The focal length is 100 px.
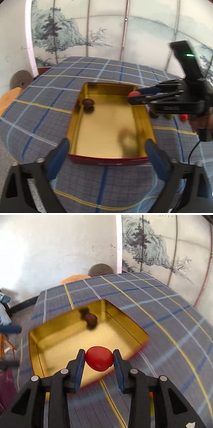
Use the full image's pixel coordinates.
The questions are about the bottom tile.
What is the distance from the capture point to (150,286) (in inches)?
19.14

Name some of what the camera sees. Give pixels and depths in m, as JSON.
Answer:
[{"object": "round grey cushion", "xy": [100, 270], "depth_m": 1.542}, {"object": "red fruit", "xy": [99, 358], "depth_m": 0.105}]

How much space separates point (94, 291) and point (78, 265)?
4.393 feet

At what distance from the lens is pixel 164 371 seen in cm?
18.1

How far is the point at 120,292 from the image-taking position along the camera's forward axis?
0.42m

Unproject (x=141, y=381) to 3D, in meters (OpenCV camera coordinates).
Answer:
(0.026, 0.043, 0.061)

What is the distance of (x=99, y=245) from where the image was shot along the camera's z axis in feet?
4.30

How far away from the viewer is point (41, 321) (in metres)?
0.29

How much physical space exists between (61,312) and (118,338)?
212mm

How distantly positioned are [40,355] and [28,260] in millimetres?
1630

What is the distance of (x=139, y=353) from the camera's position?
0.719 feet

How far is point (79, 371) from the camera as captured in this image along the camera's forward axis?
2.99 inches

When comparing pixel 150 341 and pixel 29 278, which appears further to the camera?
pixel 29 278

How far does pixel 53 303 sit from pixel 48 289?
17.6 centimetres

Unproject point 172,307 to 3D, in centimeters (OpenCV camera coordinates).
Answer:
(28.0, -6.2, 35.8)

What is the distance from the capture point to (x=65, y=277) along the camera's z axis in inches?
57.71

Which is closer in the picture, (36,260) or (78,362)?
(78,362)
